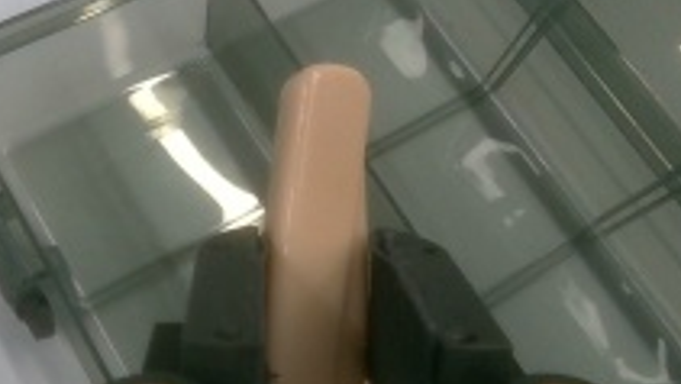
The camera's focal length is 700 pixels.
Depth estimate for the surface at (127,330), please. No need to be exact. around 16 cm
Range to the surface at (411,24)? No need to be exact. around 21 cm
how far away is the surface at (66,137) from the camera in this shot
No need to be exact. around 17 cm
